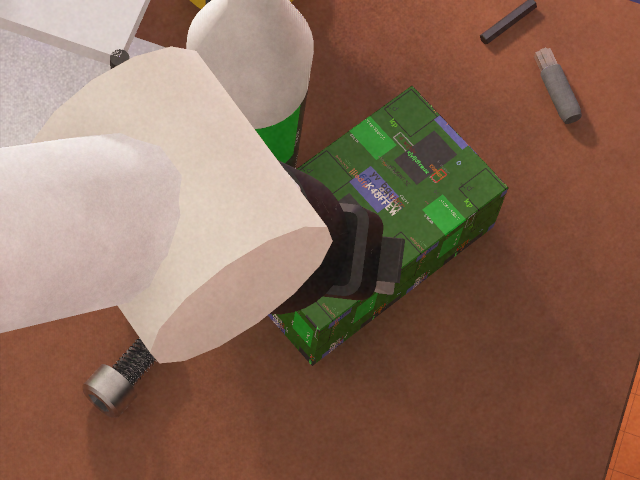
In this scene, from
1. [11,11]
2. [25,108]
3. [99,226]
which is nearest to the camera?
[99,226]

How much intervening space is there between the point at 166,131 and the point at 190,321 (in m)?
0.077

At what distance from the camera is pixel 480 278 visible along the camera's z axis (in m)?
1.297

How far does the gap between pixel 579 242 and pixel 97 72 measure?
352mm

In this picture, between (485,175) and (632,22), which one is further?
(632,22)

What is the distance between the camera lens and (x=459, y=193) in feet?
4.103

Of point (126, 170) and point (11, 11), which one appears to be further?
point (11, 11)

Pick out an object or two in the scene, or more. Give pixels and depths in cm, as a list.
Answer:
- plug [558,86]: 134.7 cm

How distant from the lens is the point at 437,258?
127.1cm

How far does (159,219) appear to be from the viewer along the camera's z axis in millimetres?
747

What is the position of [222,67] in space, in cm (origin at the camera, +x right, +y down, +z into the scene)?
(-5.7, -10.0, 111.6)

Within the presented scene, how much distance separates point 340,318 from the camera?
1.215 m

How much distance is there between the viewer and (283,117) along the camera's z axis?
116.2 centimetres

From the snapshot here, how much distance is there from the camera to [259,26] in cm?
109.2

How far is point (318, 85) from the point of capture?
1348 millimetres

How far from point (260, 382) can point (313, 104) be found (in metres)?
0.210

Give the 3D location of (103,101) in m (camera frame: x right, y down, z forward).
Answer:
(-0.087, -0.056, 0.773)

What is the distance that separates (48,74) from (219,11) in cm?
25.4
